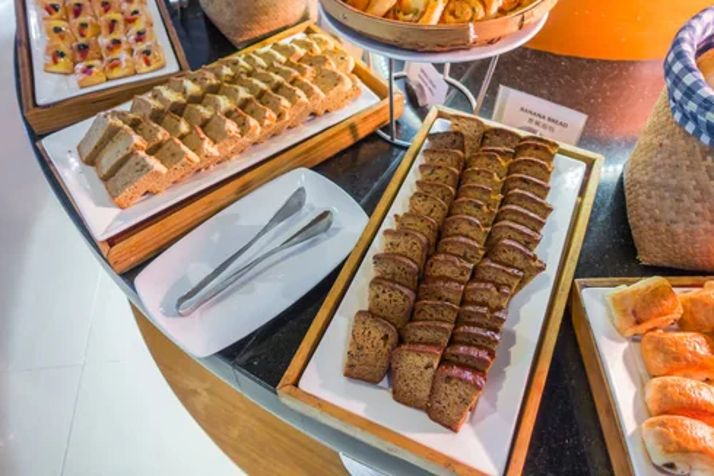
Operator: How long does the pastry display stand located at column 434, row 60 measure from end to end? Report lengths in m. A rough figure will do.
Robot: 0.25m
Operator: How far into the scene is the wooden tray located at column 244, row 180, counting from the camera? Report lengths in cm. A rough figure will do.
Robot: 112cm
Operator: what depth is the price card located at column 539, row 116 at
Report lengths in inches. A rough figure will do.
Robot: 44in
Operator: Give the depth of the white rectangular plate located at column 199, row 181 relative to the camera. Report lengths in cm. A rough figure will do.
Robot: 110cm
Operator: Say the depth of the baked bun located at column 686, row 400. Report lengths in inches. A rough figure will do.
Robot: 34in
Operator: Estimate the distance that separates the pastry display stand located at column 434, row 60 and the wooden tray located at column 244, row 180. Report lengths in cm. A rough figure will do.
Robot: 32cm
